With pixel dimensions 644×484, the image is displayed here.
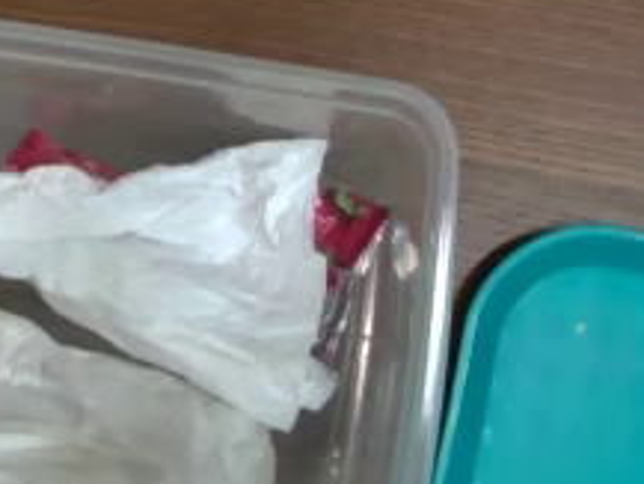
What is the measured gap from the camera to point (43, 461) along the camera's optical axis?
1.079 ft

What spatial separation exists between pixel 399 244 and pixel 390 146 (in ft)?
0.245

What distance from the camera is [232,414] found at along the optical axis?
0.329 m

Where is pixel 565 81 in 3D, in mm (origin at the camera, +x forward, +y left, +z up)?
(373, -92, 61)

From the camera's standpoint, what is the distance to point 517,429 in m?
0.361

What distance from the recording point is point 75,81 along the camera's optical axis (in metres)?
0.293

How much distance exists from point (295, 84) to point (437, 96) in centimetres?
10.8

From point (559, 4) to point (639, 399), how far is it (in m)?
0.152

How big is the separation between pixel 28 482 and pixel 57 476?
0.036 feet

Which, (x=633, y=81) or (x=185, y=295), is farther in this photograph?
(x=633, y=81)

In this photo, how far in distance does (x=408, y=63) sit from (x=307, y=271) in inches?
4.03

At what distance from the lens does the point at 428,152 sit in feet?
0.875

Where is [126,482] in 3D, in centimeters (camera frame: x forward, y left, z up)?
(32.8, 6.8, -8.2)

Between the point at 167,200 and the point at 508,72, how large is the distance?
5.67 inches

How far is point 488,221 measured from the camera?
368 millimetres

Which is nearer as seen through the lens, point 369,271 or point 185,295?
point 185,295

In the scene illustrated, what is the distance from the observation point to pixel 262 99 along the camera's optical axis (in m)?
0.286

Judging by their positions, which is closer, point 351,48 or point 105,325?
point 105,325

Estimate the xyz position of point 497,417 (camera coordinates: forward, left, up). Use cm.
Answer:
(36.1, -6.4, -6.4)

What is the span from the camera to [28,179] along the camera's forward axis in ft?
1.051

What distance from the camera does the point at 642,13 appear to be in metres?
0.376
